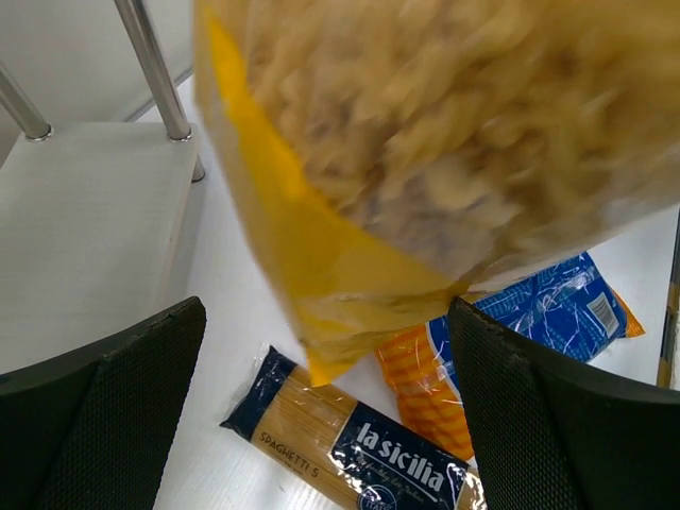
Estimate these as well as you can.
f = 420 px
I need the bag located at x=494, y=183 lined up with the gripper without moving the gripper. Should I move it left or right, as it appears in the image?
Left.

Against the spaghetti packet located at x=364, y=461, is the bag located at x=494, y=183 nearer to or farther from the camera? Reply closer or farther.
Closer.

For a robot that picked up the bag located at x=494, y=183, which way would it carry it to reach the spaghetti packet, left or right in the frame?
Left.

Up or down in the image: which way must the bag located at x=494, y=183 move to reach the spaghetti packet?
Down.

